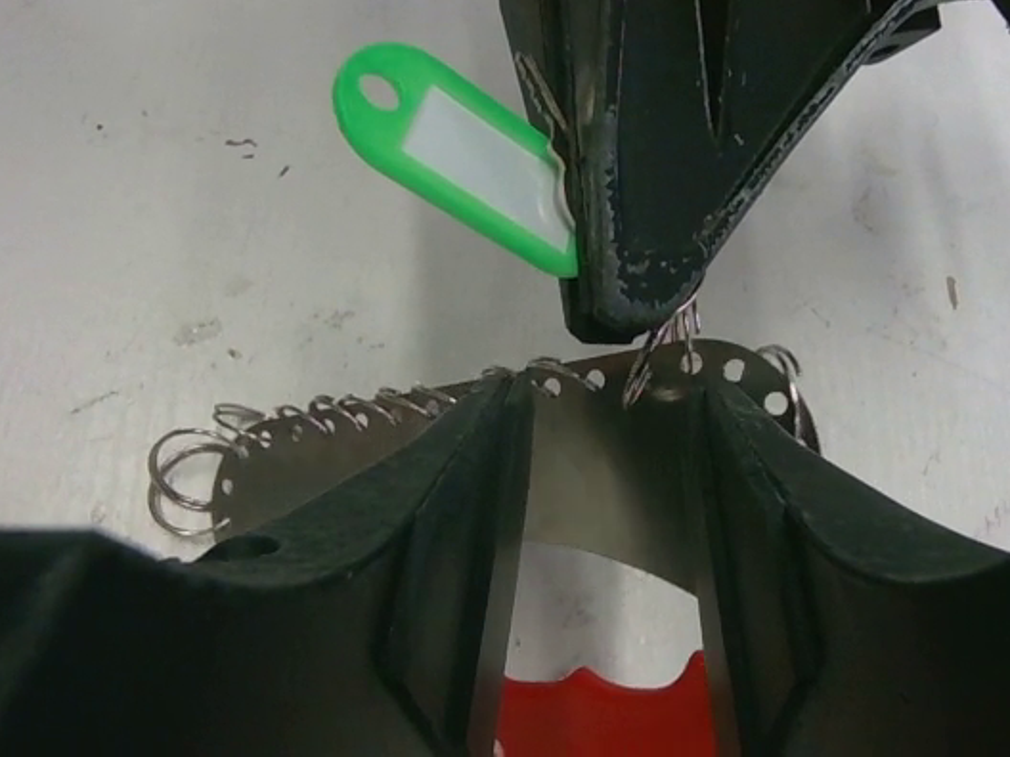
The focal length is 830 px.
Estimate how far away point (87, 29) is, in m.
0.26
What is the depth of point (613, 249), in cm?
12.5
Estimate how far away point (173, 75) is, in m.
0.26
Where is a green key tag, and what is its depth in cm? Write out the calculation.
Pixel: (427, 127)
Edge pixels: (339, 71), (568, 217)
Span in pixels = sqrt((568 - 339)**2 + (217 - 71)**2) = 272 px
Physical span ~ 3.9 cm
Depth = focal length * physical span / span in pixels = 830 * 3.9 / 272 = 11.9 cm
